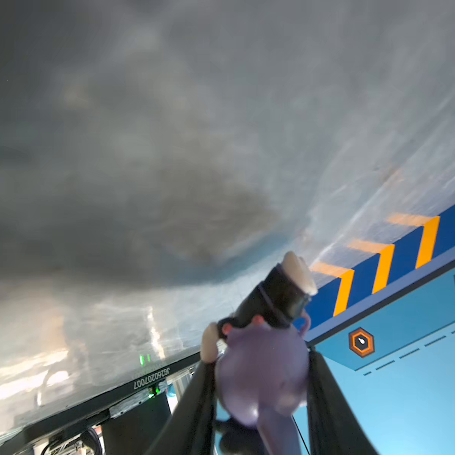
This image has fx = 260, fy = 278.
The gap between the jaw tips and the black-purple horned figurine at (266, 376) is about 2 centimetres.
